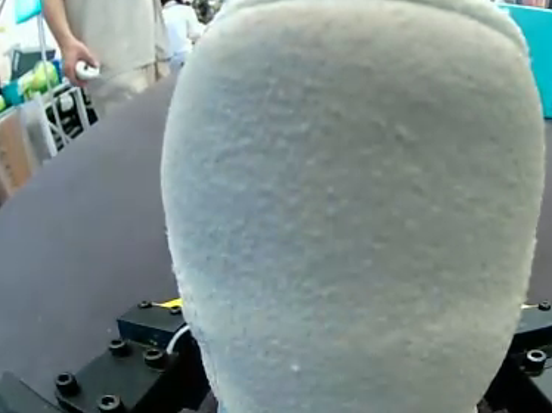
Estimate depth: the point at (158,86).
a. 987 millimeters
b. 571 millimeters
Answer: b
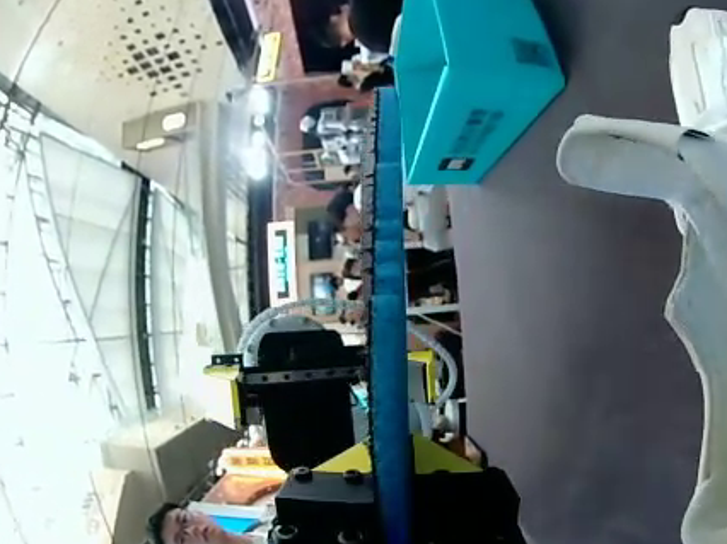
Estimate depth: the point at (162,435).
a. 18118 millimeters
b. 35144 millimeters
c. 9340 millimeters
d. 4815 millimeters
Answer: d
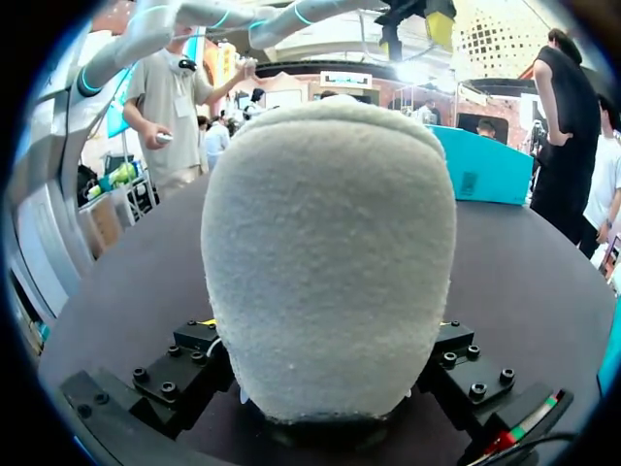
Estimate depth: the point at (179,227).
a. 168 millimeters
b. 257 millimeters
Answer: b
